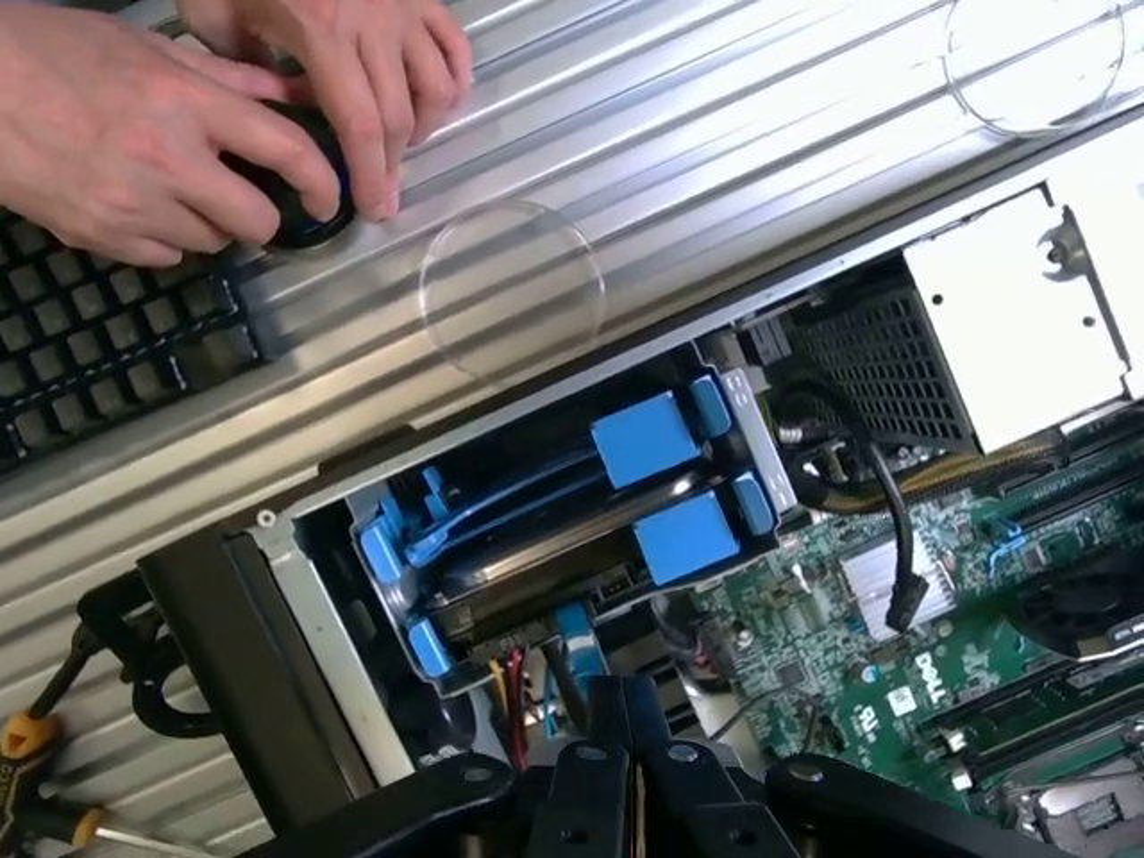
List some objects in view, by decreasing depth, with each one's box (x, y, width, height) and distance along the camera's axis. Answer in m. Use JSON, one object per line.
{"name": "clear plastic disc", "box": [418, 200, 188, 186], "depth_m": 0.363}
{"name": "clear plastic disc", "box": [942, 0, 184, 138], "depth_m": 0.355}
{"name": "black clamp", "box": [77, 570, 143, 168], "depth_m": 0.330}
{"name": "black keyboard", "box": [0, 209, 261, 266], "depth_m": 0.325}

